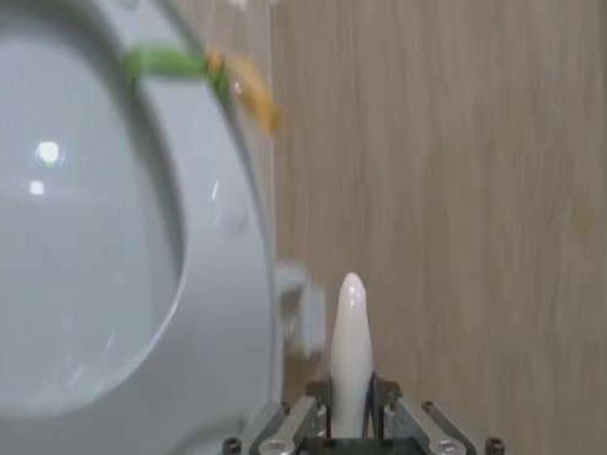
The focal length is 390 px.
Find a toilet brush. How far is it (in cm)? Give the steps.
Position in the image: (350, 344)
Edges: (330, 355), (371, 355)
Span in pixels = 371 - 330 = 41 px
True span ~ 2.1 cm
Depth = focal length * true span / span in pixels = 390 * 2.1 / 41 = 20.0 cm
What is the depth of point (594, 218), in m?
0.458
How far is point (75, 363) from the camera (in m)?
0.335
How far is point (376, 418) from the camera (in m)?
0.184
